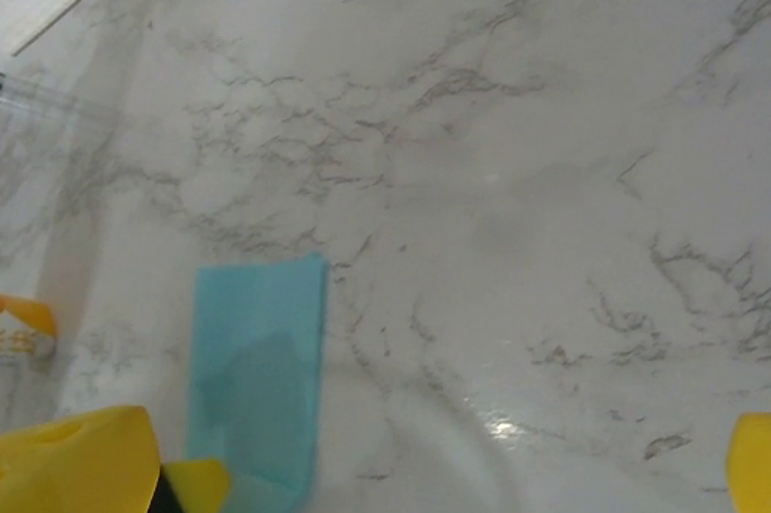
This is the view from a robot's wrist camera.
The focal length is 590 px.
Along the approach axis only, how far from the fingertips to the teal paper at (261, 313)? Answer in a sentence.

That'd be 18.5cm.

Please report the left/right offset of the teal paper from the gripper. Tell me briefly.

9.5cm to the left, approximately.

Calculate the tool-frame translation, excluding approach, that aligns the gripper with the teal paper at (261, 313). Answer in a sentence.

Shift 9.5cm to the left and 10.3cm down.

